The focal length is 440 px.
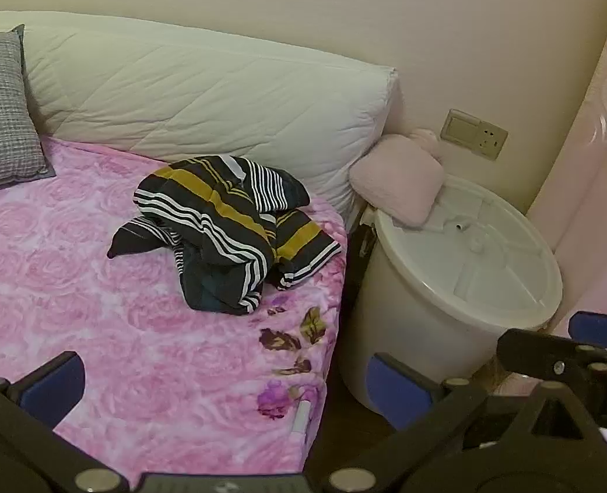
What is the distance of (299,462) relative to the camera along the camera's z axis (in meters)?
0.509

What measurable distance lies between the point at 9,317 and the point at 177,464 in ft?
1.145

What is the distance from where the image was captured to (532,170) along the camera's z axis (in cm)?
97.1

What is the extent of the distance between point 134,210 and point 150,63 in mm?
305

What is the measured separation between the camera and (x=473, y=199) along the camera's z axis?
1.017 meters

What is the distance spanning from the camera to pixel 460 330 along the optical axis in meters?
0.787

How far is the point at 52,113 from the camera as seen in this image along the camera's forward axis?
2.712ft

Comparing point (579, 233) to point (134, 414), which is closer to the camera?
point (134, 414)

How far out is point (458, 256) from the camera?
887 mm

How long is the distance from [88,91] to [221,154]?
339mm

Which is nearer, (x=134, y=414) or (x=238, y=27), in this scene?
(x=134, y=414)

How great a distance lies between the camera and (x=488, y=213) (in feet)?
3.309

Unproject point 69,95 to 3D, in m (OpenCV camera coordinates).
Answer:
(-0.495, -0.334, 0.805)

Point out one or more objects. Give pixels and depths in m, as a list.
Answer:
- long white bolster [192,91]: 0.809 m
- small pink pillow [402,184]: 0.875 m
- white lidded bin [460,289]: 0.813 m
- pink rose-patterned bedspread [17,300]: 0.575 m

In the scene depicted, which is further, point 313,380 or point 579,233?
point 579,233

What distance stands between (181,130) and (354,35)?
0.406 m

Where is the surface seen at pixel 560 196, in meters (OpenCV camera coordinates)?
(0.631, -0.120, 0.917)

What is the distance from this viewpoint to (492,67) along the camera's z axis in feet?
2.674
